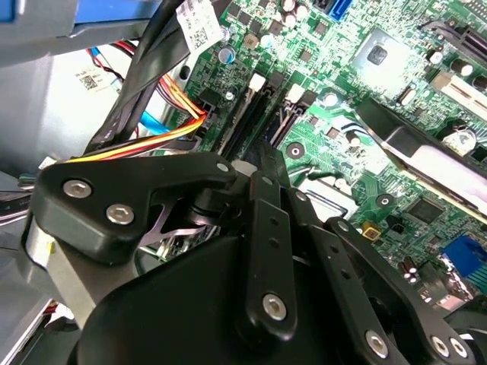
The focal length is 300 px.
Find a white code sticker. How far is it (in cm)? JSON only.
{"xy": [195, 14], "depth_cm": 10.1}
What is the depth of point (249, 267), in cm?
7.2
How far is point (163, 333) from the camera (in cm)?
5.6
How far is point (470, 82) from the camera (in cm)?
16.7
